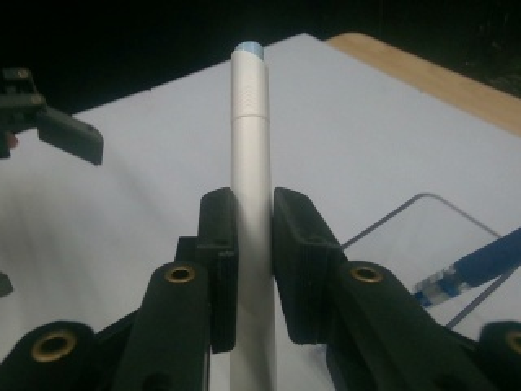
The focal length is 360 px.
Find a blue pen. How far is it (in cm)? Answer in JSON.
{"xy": [505, 248], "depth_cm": 13.1}
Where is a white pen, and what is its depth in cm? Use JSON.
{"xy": [253, 153], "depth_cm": 9.2}
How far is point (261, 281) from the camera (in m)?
0.09
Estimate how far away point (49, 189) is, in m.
0.33
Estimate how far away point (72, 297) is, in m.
0.25
